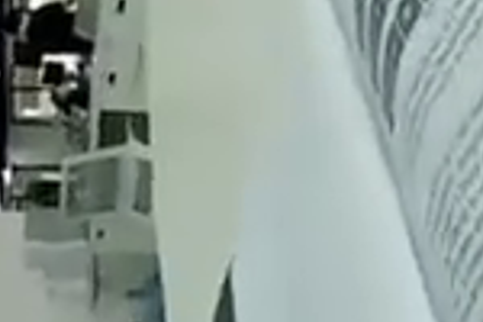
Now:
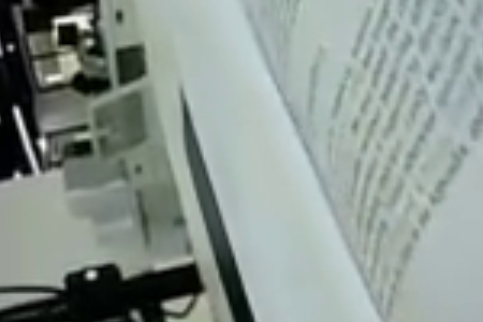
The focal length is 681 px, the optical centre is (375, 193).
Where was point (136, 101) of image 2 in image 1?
[112, 166]
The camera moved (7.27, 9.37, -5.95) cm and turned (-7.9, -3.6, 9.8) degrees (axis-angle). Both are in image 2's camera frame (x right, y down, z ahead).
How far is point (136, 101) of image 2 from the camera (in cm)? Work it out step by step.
Match in image 1: (112, 166)
Lens distortion: too large to triangulate
Depth ≈ 309.3 cm
